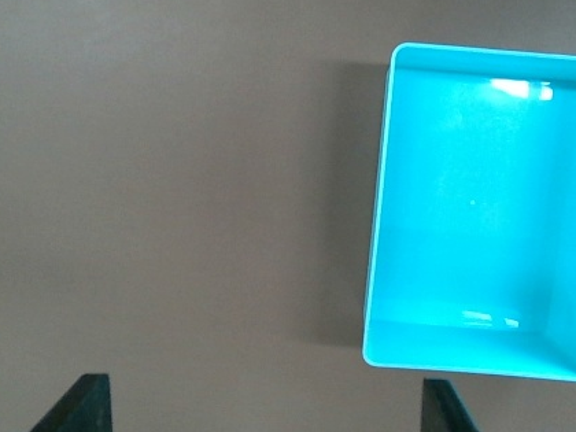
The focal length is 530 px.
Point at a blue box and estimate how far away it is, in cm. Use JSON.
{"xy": [509, 146], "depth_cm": 60.4}
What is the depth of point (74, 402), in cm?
13.0
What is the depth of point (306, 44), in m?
0.594
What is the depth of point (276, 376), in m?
0.650
